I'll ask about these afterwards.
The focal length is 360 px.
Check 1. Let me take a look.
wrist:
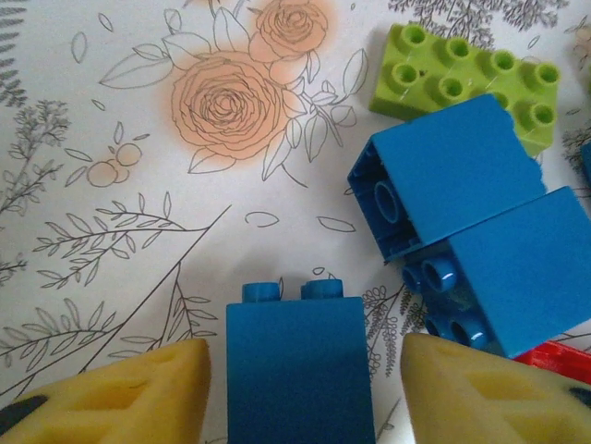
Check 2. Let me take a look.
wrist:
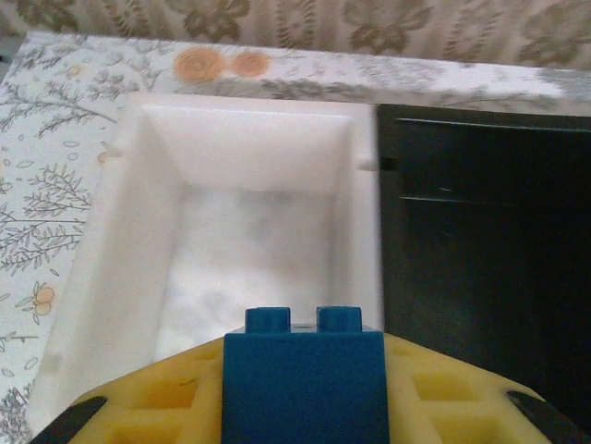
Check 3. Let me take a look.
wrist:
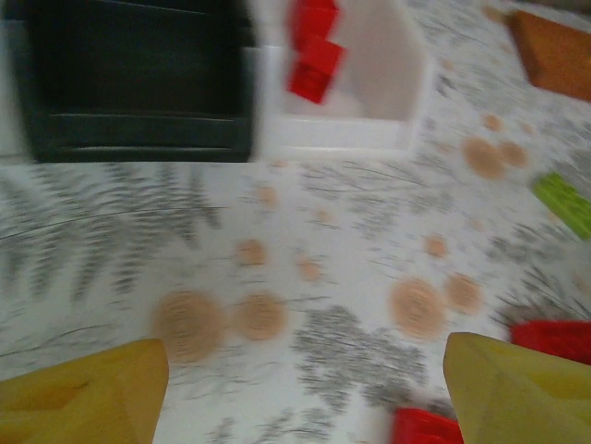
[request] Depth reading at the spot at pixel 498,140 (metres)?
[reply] about 0.350 m
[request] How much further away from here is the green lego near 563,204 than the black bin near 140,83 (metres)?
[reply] about 0.066 m
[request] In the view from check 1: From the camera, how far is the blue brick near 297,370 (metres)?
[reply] about 0.078 m
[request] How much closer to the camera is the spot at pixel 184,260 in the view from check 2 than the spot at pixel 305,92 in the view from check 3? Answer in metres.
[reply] 0.069 m
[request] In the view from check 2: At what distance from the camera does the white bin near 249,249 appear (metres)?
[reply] about 0.224 m
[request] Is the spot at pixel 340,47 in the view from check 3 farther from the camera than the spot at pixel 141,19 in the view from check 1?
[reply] yes
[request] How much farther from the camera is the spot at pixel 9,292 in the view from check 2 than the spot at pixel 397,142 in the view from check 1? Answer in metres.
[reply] 0.119 m
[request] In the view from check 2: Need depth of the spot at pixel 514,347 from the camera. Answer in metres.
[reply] about 0.202 m
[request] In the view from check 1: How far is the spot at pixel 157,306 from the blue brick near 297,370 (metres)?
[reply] about 0.054 m
